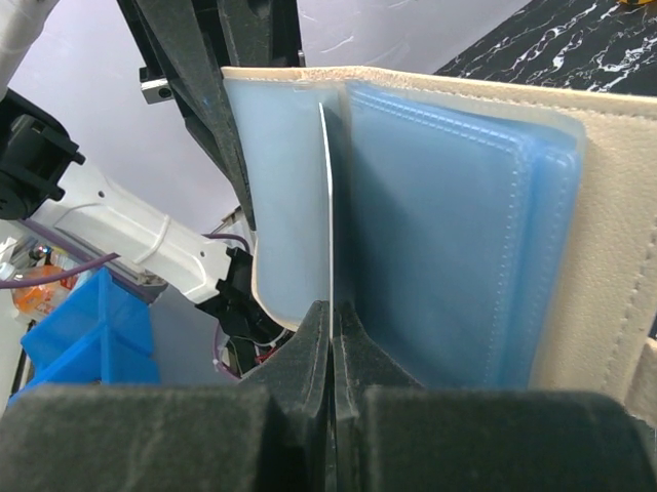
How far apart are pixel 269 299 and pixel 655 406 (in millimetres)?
136

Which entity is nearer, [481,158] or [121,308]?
[481,158]

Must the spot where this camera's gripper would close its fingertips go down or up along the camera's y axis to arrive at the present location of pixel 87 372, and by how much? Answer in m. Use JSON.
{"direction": "down", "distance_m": 0.172}

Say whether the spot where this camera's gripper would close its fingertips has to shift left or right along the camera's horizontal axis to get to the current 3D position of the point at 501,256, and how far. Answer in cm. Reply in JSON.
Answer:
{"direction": "right", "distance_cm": 3.4}

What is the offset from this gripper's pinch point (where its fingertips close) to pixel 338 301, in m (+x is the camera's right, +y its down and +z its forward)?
(0.002, -0.003, -0.007)

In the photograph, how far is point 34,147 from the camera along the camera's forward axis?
0.388m

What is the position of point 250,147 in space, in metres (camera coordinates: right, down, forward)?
(-0.028, -0.036, 0.162)

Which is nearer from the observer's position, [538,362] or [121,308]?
[538,362]

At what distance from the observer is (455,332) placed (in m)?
0.109

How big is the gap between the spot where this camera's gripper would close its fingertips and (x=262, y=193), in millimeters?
50

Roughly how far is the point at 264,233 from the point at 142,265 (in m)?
0.350

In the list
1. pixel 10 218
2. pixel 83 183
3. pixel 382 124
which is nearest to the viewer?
pixel 382 124

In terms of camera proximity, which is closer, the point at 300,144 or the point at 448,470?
the point at 448,470

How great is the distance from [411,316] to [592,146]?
6.6cm

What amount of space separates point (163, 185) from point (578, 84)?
67.0cm

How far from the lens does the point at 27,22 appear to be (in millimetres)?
272

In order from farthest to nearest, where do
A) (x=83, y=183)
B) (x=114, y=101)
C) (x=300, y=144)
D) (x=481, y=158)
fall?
(x=114, y=101)
(x=83, y=183)
(x=300, y=144)
(x=481, y=158)

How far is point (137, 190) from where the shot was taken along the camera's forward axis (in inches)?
30.79

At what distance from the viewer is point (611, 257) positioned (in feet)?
0.243

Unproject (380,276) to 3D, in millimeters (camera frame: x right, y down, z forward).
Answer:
(16, 9, 133)

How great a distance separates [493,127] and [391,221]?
0.043 m

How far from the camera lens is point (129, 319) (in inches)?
29.76

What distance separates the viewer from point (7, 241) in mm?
1262

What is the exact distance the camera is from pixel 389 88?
0.108m

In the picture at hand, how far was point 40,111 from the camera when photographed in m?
0.397

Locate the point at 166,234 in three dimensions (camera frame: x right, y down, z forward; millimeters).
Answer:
(-172, -12, 477)

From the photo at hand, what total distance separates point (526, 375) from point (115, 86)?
2.392 feet
